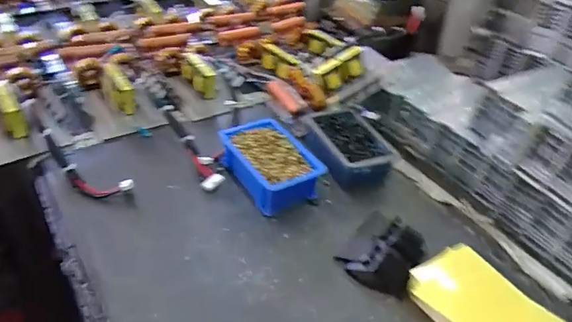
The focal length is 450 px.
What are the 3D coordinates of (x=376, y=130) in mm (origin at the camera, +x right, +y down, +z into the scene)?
(166, -57, 825)

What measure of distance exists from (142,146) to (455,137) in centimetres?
49.0

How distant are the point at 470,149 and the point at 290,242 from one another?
31.7 centimetres

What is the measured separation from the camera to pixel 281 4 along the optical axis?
107.8cm

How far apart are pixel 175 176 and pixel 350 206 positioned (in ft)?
0.841

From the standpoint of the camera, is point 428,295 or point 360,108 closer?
point 428,295

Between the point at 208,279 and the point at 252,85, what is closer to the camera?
the point at 208,279

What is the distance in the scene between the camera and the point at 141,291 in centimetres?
49.8

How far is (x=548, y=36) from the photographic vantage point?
902 millimetres

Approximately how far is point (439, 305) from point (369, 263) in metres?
0.093

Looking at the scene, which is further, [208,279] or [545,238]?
[545,238]

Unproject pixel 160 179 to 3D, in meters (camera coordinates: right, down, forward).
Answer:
(-0.180, 0.027, 0.643)

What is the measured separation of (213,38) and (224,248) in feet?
1.842

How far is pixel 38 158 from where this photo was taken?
64.7 centimetres

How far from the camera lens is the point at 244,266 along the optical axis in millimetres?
547

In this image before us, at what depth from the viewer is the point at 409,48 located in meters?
1.063

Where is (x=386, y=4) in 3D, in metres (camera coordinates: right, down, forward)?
(0.224, -0.348, 0.997)

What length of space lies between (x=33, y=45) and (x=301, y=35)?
0.534m

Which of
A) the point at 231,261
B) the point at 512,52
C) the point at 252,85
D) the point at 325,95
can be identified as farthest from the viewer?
the point at 512,52

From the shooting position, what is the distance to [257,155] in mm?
645

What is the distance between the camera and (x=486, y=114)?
0.648m

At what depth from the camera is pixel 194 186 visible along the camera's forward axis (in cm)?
63.6

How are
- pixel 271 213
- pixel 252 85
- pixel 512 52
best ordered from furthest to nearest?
1. pixel 512 52
2. pixel 252 85
3. pixel 271 213
